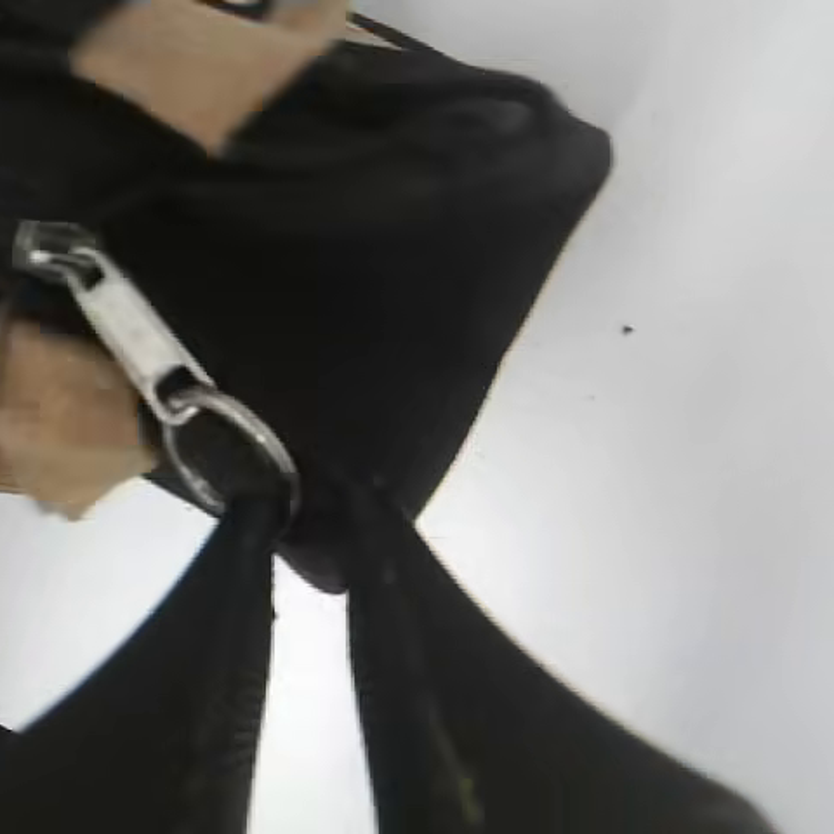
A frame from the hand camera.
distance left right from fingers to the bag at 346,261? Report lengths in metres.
Right: 0.013 metres.
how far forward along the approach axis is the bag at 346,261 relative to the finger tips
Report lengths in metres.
0.157 metres.
